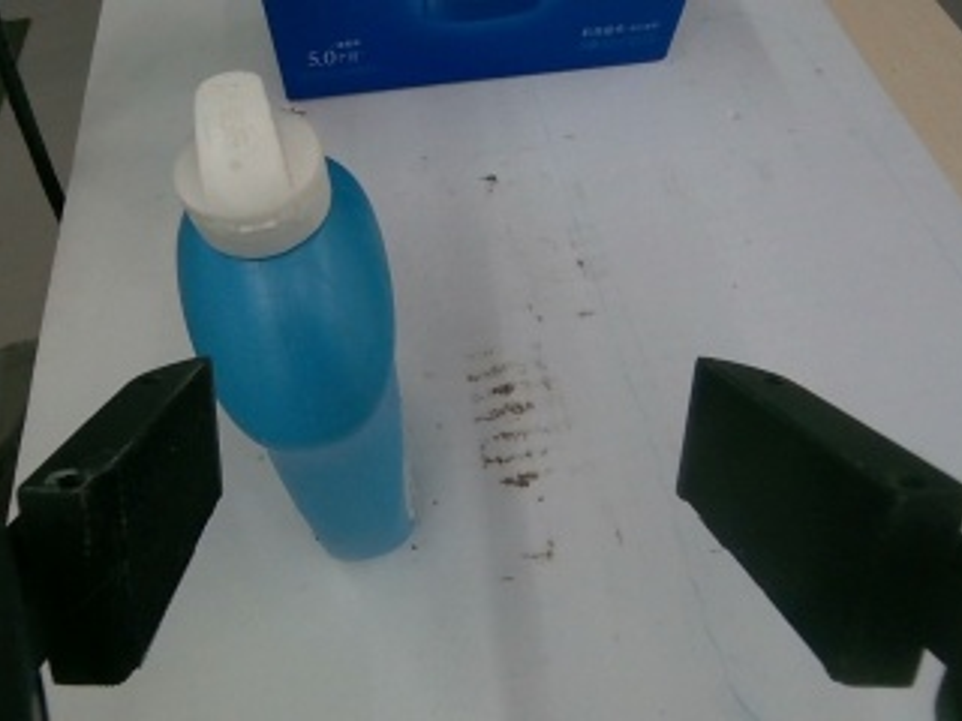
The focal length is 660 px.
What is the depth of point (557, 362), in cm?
32.0
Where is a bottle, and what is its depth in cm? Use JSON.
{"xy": [287, 298], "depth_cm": 14.7}
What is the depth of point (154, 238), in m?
0.378
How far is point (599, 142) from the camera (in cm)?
38.8
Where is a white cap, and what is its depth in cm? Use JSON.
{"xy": [251, 172], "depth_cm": 13.2}
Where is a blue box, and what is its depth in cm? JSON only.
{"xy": [356, 46], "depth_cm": 39.2}
